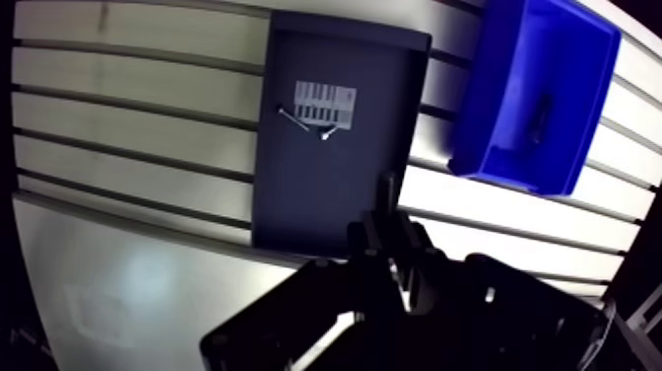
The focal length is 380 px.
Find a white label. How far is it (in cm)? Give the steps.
Pixel: (322, 101)
Edge pixels: (294, 101), (353, 109)
Apparent size = √((353 − 294)² + (109 − 101)²) = 60 px
True size ≈ 5.0 cm
Distance from the camera = focal length × true size ÷ apparent size = 380 × 5.0 ÷ 60 = 31.7 cm
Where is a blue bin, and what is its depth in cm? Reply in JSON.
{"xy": [548, 42], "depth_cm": 29.0}
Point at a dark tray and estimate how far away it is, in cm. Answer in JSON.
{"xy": [329, 51], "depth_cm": 29.6}
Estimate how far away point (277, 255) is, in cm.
37.8
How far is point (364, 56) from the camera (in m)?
0.298
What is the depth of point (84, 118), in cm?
32.3
